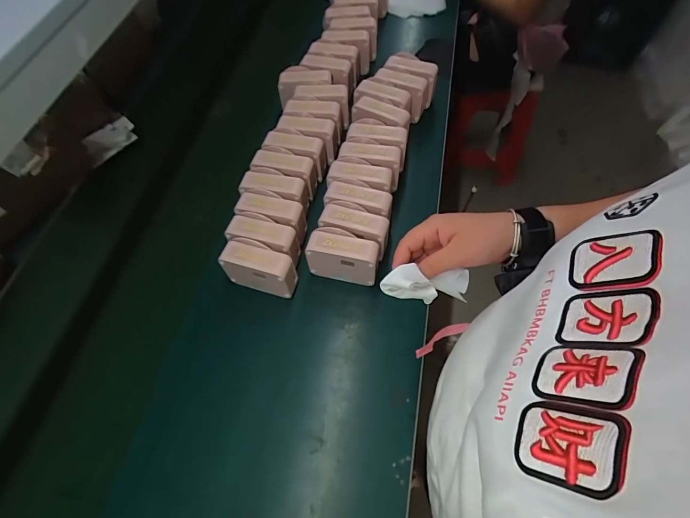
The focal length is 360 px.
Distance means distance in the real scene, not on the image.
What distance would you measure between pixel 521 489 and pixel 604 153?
74.12 inches

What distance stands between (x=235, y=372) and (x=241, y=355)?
3.4cm

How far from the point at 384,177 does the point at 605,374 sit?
54.8 centimetres

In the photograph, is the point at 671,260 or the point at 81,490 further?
the point at 81,490

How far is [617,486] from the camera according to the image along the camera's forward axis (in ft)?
0.53

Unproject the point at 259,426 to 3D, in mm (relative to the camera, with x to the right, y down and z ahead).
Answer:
(-157, 308, 670)

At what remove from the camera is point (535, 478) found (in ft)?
0.63

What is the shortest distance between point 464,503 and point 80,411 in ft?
2.05

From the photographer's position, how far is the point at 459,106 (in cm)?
128.1

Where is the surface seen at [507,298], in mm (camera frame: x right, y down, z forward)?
(163, 39, 366)

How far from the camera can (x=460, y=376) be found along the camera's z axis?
1.223 ft

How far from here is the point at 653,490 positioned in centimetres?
14.9

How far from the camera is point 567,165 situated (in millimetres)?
1642

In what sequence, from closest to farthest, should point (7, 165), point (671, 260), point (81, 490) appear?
point (671, 260) < point (81, 490) < point (7, 165)

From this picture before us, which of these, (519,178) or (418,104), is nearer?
(418,104)

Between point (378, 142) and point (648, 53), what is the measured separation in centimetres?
171.3

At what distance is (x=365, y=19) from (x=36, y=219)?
3.012 ft

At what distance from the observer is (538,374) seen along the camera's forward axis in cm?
22.7

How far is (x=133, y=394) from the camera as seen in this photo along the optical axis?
643 mm

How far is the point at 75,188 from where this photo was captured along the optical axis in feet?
2.82

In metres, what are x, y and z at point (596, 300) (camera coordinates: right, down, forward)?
(0.163, 0.027, 0.236)

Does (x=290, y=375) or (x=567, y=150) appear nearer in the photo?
(x=290, y=375)

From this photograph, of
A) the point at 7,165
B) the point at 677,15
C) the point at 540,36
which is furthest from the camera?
the point at 677,15
